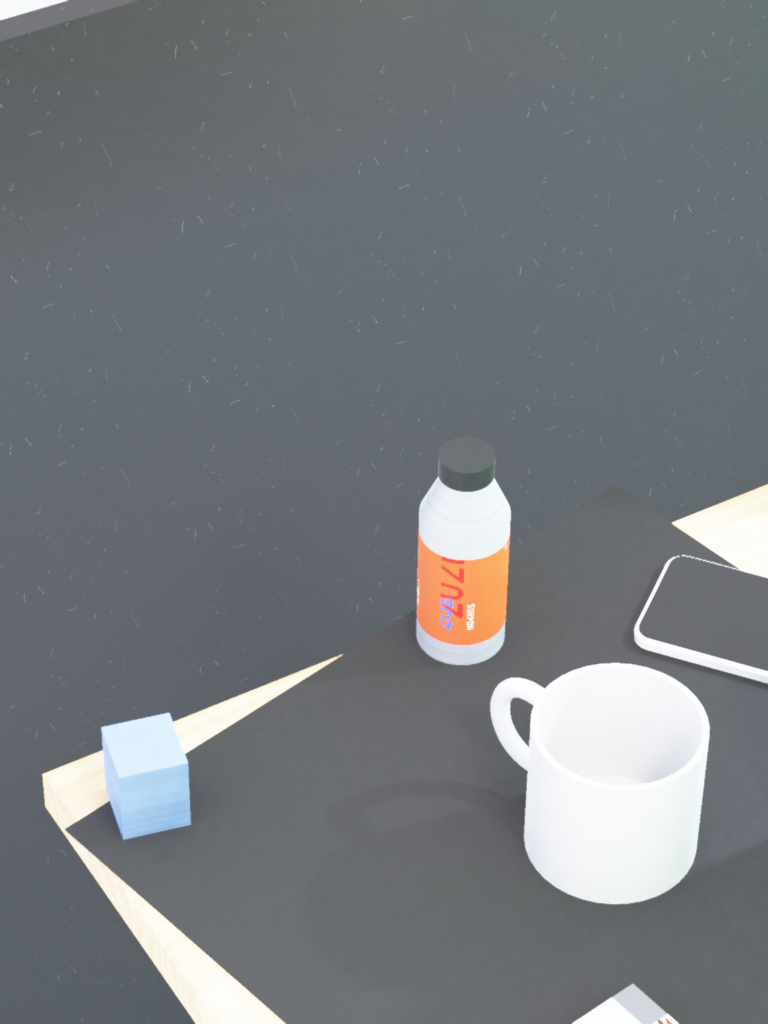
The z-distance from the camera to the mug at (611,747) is 160 cm.
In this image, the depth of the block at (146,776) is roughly 156 cm.
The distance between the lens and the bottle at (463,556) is 163 cm.
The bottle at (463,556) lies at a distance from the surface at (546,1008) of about 26 cm.
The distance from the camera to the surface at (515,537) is 219 cm.
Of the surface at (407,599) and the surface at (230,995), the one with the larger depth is the surface at (407,599).
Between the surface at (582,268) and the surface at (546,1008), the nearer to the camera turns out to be the surface at (546,1008).
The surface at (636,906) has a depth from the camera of 155 cm.
